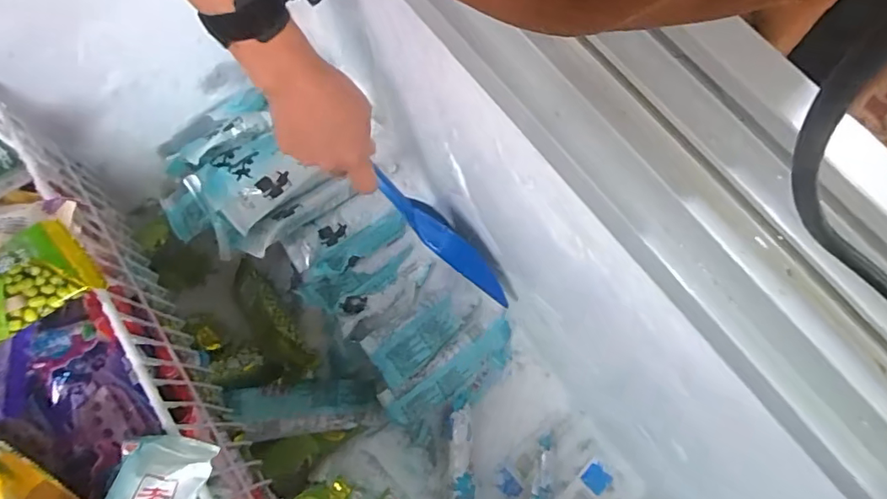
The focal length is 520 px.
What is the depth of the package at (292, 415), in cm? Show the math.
Edges: (226, 417), (377, 399)
Real span ≈ 17.0 cm
Span in pixels = √((377 - 226)² + (417 - 399)²) = 152 px
Distance from the camera = focal length × real span / span in pixels = 520 × 17.0 / 152 = 58.2 cm
